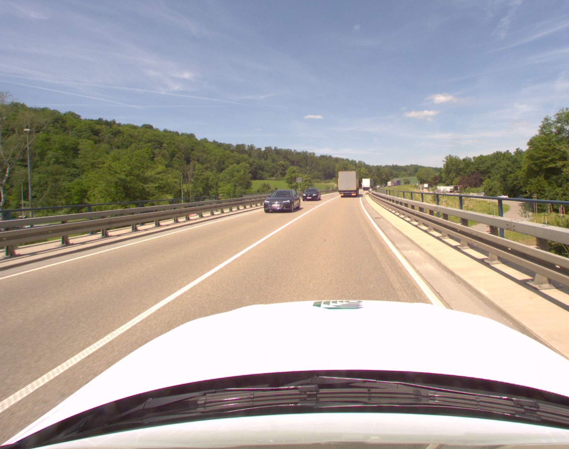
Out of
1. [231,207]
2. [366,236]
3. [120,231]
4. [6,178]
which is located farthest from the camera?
[6,178]

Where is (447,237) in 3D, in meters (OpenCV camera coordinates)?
(4.26, 0.38, 7.46)

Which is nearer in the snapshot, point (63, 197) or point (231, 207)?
point (231, 207)

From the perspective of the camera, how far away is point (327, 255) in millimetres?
6953

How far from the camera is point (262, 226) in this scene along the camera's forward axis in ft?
42.1

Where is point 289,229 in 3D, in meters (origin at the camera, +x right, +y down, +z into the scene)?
(0.28, 0.15, 11.64)

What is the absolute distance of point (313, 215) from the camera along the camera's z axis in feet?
55.3

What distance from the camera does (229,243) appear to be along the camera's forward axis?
9.17m

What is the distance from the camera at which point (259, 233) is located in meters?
10.8

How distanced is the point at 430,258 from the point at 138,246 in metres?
7.53

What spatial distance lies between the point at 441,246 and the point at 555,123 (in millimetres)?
72691

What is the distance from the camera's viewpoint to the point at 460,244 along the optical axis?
21.0 ft

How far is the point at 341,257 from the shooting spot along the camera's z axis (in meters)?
6.86

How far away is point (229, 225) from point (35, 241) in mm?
6168

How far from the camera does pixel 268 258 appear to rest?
6922 millimetres

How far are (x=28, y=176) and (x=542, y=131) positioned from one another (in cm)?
8607

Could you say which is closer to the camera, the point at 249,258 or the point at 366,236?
the point at 249,258

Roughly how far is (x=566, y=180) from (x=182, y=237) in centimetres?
6776

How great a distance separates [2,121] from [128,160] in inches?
569

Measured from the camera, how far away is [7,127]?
3955 cm

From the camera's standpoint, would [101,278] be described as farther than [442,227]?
No

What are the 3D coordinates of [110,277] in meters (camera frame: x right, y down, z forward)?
(-3.02, 0.88, 6.17)

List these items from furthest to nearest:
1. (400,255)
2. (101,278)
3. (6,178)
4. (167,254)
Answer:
(6,178) → (167,254) → (400,255) → (101,278)
